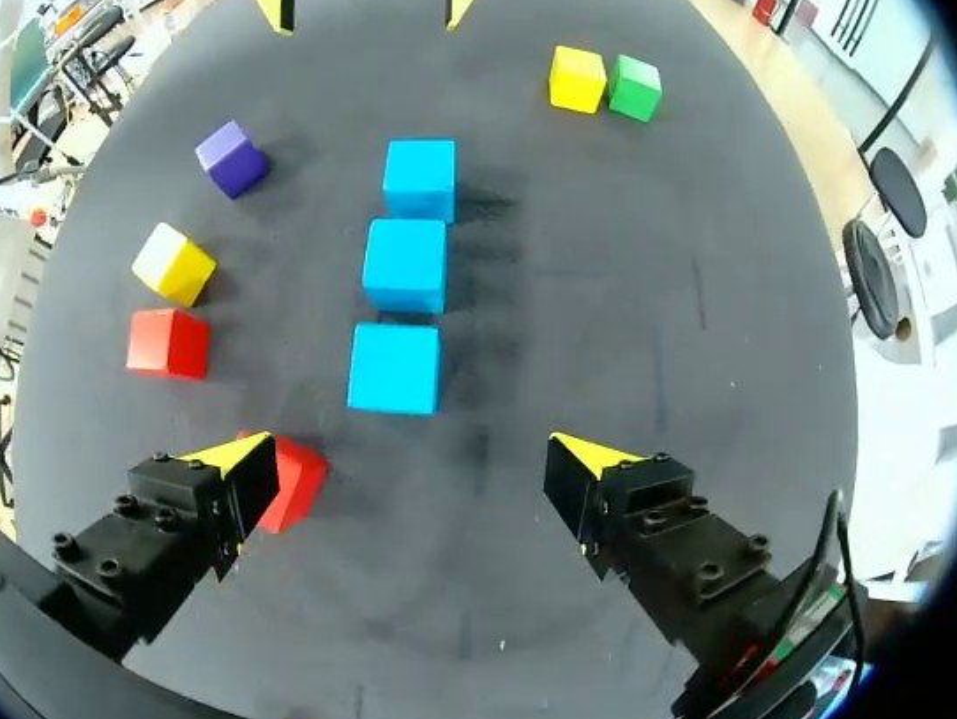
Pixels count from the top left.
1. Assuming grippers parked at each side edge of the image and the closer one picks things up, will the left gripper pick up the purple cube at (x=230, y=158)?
yes
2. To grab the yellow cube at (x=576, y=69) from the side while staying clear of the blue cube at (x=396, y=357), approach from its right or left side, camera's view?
right
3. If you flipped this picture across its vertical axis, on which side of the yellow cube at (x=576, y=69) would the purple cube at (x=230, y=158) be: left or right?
right
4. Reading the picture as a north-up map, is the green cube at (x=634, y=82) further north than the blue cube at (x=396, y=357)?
yes
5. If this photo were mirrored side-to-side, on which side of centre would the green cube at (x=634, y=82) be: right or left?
left
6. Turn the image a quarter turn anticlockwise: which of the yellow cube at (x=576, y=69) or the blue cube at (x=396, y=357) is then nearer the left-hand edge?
the yellow cube
